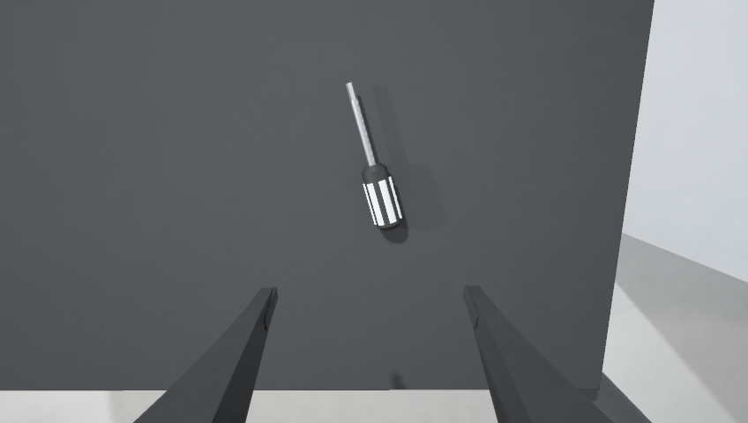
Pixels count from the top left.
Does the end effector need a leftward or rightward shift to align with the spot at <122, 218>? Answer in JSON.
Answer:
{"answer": "left"}
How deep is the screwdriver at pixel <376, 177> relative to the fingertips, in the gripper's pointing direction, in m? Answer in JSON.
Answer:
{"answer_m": 0.098}
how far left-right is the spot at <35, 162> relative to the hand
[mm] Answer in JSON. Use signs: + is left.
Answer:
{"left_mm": 213}
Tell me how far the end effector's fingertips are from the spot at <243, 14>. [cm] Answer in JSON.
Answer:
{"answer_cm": 18.4}
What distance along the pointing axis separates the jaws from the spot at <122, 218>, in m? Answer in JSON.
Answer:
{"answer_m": 0.107}
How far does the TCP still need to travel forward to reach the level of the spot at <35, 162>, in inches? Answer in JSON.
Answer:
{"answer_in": 4.6}
